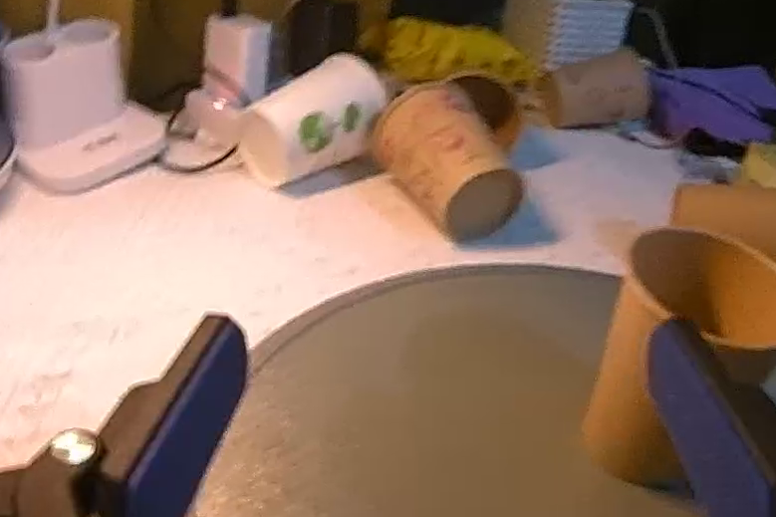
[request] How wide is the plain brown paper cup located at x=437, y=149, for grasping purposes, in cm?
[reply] 6.2 centimeters
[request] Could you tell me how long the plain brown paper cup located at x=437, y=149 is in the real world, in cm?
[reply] 10.4 centimeters
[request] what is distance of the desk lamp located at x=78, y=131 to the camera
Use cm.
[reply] 36.7 centimeters
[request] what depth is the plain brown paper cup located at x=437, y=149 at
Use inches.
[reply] 14.3 inches
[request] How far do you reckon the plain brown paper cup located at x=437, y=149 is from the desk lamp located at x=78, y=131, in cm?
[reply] 24.6 centimeters
